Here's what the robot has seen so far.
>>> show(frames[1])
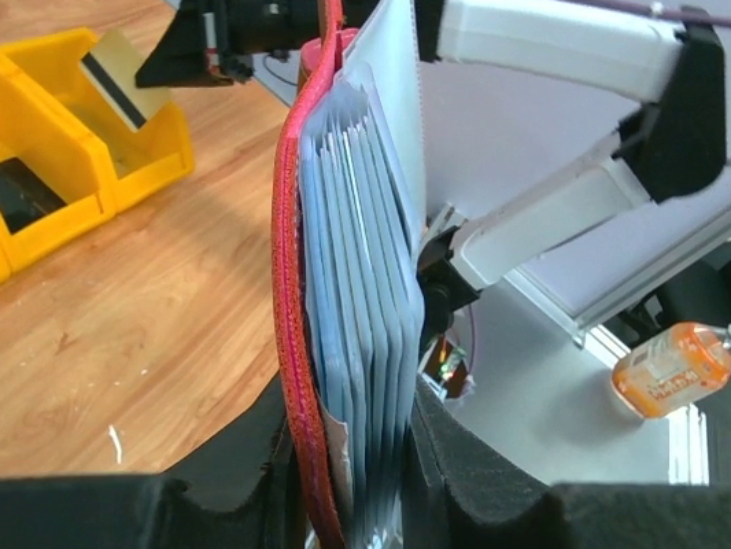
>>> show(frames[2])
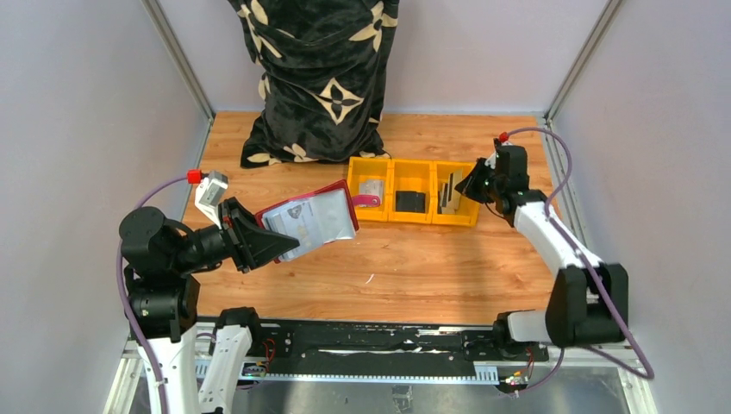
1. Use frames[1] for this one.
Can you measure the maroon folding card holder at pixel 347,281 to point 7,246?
0.481m
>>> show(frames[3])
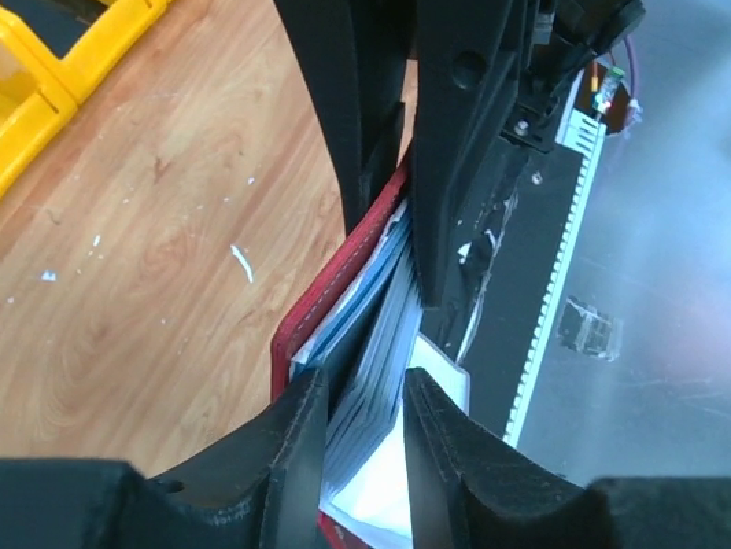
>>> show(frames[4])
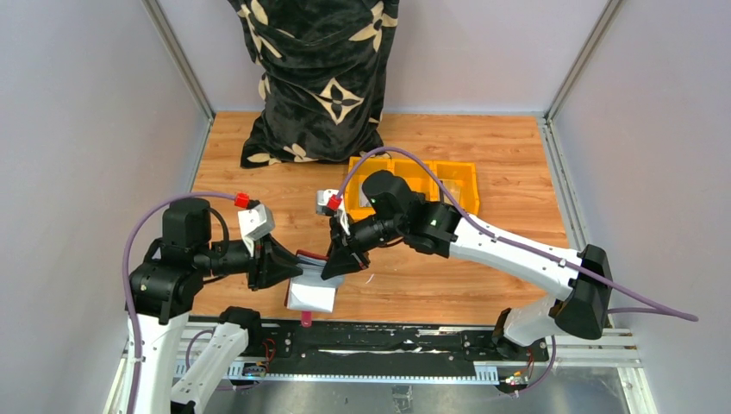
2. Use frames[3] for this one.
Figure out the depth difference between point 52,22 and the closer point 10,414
0.106m
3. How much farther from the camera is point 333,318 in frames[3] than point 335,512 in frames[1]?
0.037m
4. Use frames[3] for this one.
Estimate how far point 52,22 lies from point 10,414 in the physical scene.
0.314m
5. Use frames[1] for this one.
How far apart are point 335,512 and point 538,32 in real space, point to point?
0.447m
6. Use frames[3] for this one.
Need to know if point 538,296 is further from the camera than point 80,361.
yes
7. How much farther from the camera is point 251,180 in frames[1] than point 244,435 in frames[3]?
0.657m
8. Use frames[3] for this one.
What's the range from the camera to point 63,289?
0.415m
